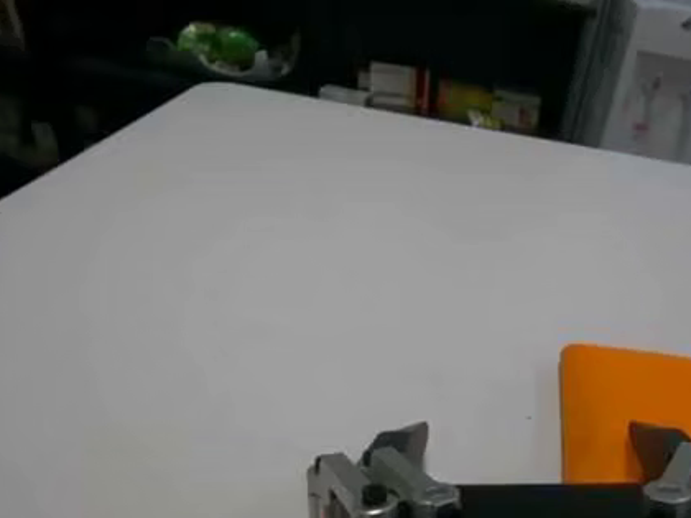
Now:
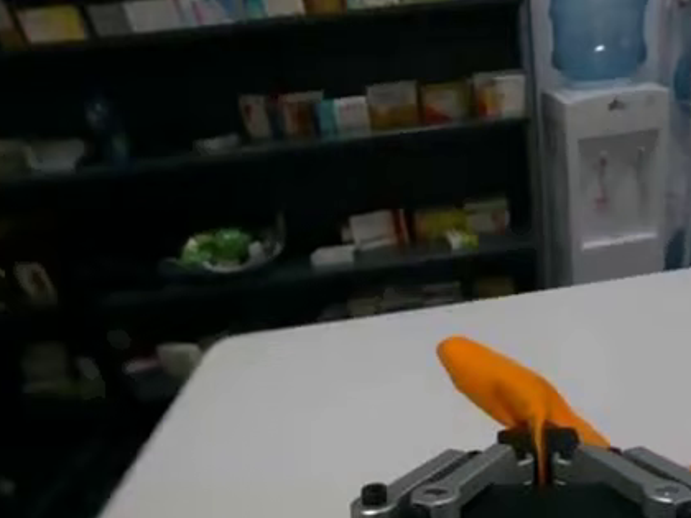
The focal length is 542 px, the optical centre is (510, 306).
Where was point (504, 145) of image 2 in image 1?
[558, 35]
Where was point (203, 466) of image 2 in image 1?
[160, 182]
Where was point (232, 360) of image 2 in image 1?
[221, 105]
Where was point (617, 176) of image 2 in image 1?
[664, 107]
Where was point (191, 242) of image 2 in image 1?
[190, 28]
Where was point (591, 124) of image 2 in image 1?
[658, 37]
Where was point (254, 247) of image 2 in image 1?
[260, 55]
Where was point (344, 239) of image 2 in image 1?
[359, 85]
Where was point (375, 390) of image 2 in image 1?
[384, 175]
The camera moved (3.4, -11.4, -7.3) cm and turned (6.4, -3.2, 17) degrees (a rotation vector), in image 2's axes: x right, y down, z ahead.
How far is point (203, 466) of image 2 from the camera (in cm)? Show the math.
Same point in image 1: (160, 182)
Lens distortion: small
With the camera's turn undone = (160, 182) rotated by (-6.4, 3.2, -17) degrees = (193, 345)
Parallax in y = 345 − 466 = -121 px
Pixels from centre = 345 − 306 = 39 px
Depth = (focal length × move down − pixels from centre × move ahead) / parallax = (542 × (-11.4) − 39 × (-7.3)) / (-121) = (-6178.8 − (-284.7)) / (-121) = -5894.1 / (-121) = 48.7 cm
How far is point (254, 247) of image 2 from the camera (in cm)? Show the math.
Same point in image 1: (260, 55)
Lens distortion: small
With the camera's turn undone = (260, 55) rotated by (-6.4, 3.2, -17) degrees = (254, 203)
Parallax in y = 203 − 247 = -44 px
Pixels from centre = 203 − 306 = -103 px
Depth = (focal length × move down − pixels from centre × move ahead) / parallax = (542 × (-11.4) − (-103) × (-7.3)) / (-44) = (-6178.8 − 751.9) / (-44) = -6930.7 / (-44) = 157.5 cm
